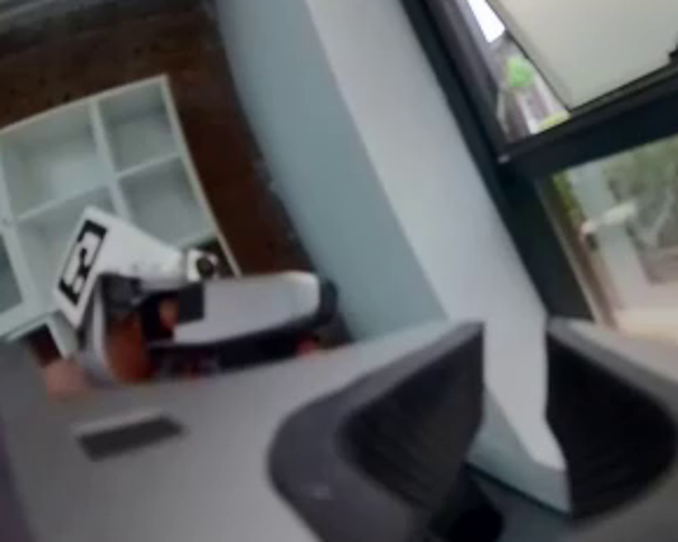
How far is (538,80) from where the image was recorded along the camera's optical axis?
0.768 meters

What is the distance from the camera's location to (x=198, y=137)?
1.708 metres

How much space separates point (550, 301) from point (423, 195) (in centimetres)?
42.5

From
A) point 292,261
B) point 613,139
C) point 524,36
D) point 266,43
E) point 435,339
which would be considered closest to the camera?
point 435,339

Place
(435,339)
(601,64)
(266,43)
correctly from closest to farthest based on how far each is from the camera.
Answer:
(435,339) → (601,64) → (266,43)

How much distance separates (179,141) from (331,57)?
0.928 meters

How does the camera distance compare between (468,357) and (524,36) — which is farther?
(524,36)

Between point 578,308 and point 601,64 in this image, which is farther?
point 578,308

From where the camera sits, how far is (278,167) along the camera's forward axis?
1586 millimetres

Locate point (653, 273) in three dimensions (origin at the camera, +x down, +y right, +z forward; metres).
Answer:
(0.070, 0.839, 0.743)

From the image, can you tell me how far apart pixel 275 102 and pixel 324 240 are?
516mm

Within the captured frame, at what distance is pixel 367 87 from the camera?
2.273ft

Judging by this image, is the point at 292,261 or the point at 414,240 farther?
the point at 292,261

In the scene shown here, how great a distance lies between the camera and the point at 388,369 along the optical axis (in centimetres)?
8.8

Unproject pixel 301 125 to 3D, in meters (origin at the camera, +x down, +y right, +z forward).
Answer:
(-0.397, -0.125, 1.001)

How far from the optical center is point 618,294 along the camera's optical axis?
904 mm

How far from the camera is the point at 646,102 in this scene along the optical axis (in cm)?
35.8

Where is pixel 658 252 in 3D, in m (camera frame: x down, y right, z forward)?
(0.010, 0.815, 0.694)

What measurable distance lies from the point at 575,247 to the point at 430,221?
450 millimetres

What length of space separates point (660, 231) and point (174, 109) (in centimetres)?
200.9

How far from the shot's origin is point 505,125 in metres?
0.719

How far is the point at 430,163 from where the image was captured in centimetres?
73.6

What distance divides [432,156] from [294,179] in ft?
2.442
